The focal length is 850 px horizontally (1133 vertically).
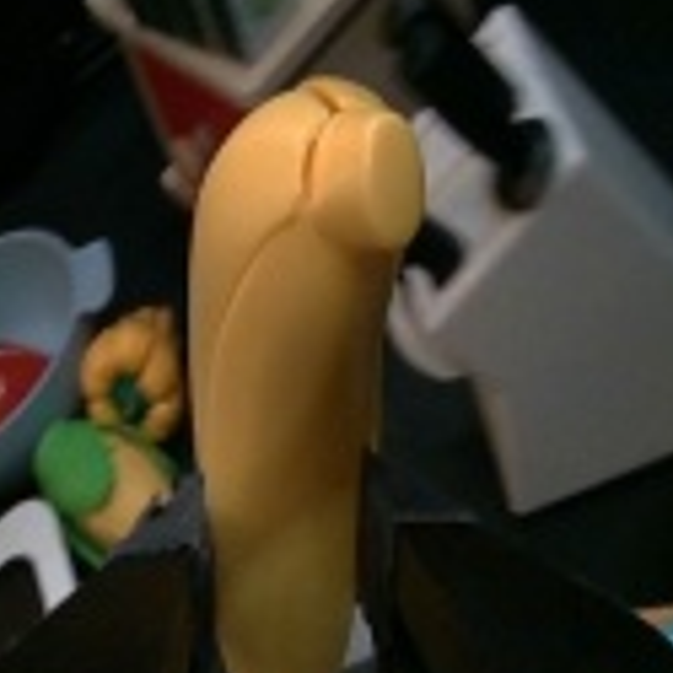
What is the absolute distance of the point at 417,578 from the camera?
0.10m

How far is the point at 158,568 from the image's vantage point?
0.10 metres

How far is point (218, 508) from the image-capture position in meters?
0.13

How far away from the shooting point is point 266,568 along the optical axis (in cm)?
12.8

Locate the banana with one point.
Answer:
(293, 395)

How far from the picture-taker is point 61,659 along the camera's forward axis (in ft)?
0.28

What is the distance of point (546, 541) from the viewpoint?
0.35 metres

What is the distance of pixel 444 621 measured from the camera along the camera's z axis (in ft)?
0.31

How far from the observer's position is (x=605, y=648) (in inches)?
3.39
